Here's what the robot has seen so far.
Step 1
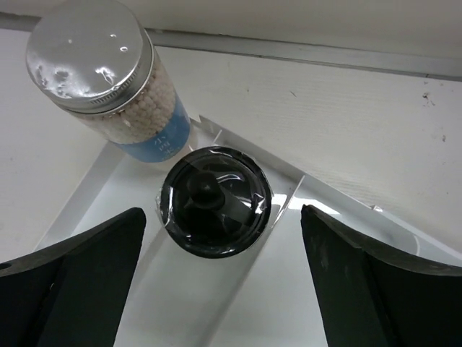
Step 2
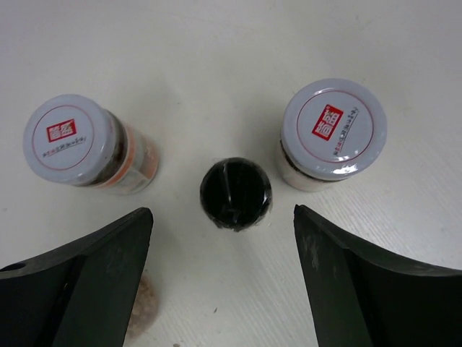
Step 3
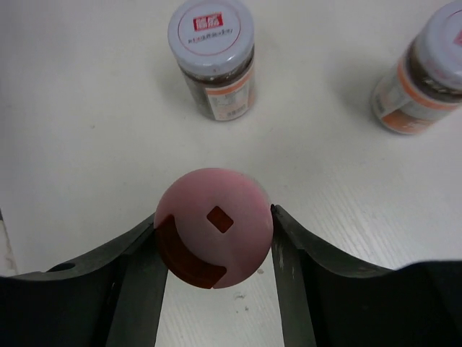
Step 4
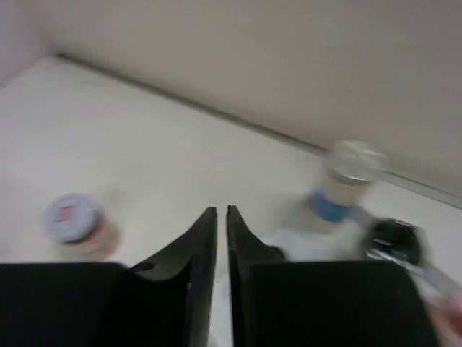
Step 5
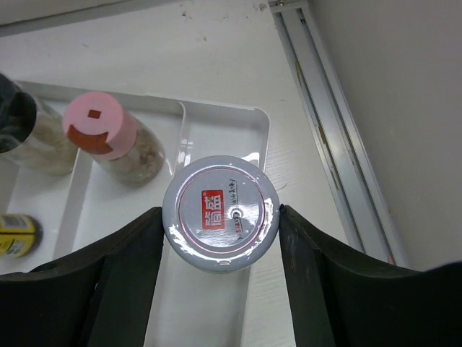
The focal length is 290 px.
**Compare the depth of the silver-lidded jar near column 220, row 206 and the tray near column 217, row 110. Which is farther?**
The tray

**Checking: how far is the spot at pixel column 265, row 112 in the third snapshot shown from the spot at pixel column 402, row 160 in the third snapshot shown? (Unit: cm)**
13.3 centimetres

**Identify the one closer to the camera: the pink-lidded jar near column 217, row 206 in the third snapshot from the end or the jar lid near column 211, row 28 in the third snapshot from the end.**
The pink-lidded jar

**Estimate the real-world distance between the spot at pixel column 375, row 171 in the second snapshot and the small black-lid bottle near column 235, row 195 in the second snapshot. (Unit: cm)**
15.5 centimetres

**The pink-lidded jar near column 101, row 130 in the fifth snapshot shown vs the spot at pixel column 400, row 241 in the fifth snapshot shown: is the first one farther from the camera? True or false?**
False

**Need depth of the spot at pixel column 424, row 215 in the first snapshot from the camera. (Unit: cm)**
25.5 centimetres

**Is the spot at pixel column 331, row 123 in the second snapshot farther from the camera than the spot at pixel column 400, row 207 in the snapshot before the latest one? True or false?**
False

